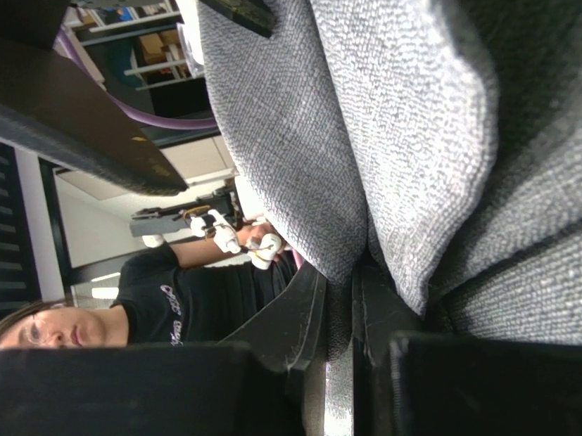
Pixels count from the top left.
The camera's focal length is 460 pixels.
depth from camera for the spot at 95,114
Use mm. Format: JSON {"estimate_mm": 128}
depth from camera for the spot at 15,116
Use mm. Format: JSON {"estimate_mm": 108}
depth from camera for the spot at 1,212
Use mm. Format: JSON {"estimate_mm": 3325}
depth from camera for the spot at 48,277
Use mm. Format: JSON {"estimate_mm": 3575}
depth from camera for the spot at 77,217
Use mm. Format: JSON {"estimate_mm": 4234}
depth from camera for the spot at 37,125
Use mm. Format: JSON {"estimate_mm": 109}
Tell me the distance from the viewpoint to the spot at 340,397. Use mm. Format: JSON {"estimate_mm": 120}
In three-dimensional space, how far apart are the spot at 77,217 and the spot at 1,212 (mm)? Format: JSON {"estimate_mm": 915}
